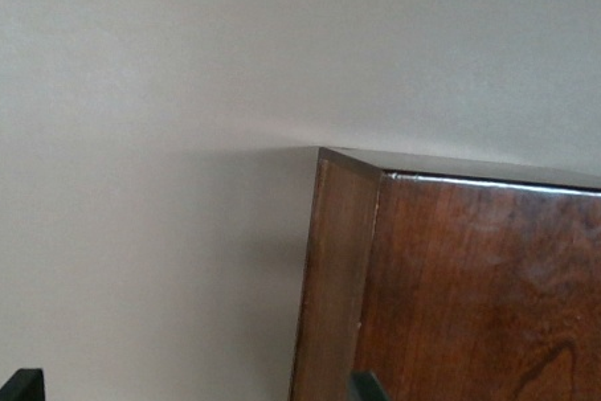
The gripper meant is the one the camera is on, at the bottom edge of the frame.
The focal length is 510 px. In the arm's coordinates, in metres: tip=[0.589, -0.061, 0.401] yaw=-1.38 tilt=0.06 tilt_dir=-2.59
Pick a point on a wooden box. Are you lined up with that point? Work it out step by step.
Wooden box: at (483, 285)
Spot straight below the gripper: (210, 206)
Offset right in the image: about 0.199 m
Offset up in the image: about -0.030 m
Image right, in the arm's axes = (cos(yaw), sin(yaw)) = (cos(-1.38), sin(-1.38)) = (0.190, -0.982)
Image up, in the arm's axes = (-sin(yaw), cos(yaw)) = (0.982, 0.190)
Move = offset right * image right + offset up * image up = 0.199 * (0.190, -0.982) + (-0.030) * (0.982, 0.190) = (0.008, -0.201) m
Goal = tip + move = (0.589, -0.061) + (0.008, -0.201) = (0.597, -0.262) m
Distance to move = sqrt(0.008^2 + (-0.201)^2) = 0.201 m
Lined up (within 0.02 m)? 0.201 >= 0.02, so no
